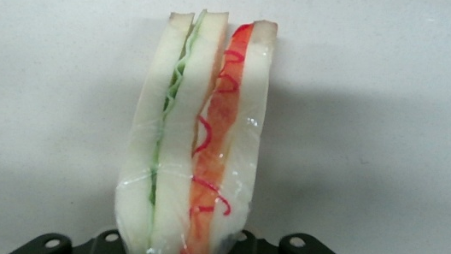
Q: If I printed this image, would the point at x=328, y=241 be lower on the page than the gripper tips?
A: yes
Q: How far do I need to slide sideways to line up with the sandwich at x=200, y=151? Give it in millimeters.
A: right: 8
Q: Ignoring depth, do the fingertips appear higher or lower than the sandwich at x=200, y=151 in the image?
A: lower
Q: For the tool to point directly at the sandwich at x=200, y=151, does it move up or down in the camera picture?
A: up
